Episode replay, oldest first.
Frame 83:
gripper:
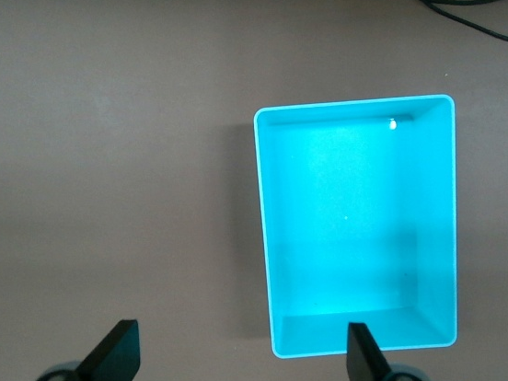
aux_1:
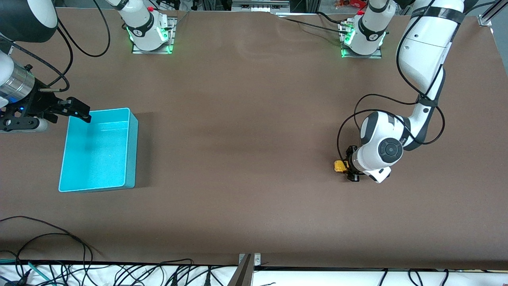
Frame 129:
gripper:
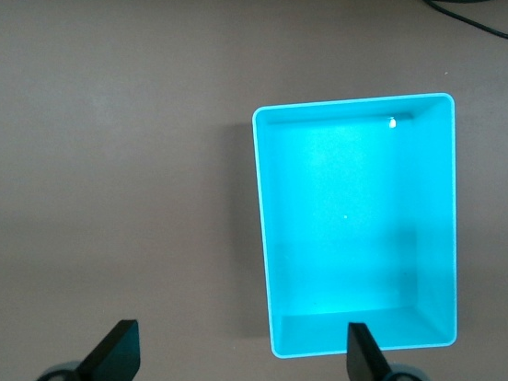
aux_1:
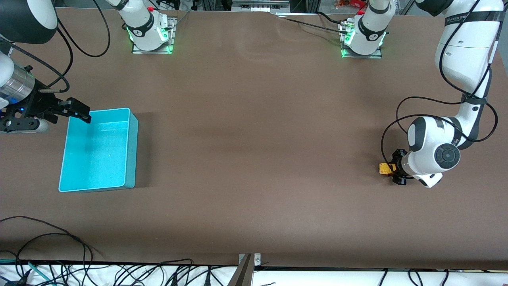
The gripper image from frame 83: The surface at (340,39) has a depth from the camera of 0.506 metres.
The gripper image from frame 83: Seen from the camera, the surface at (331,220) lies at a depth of 0.529 metres.
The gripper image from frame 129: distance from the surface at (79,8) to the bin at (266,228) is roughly 0.409 metres
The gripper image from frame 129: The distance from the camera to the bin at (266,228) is 0.447 metres.
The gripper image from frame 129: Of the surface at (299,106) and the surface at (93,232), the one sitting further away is the surface at (93,232).
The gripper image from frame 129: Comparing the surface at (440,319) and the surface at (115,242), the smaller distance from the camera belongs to the surface at (440,319).
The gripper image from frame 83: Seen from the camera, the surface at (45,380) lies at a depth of 0.106 metres.
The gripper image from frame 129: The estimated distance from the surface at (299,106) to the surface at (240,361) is 0.400 metres.
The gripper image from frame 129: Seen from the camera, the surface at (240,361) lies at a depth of 0.555 metres.
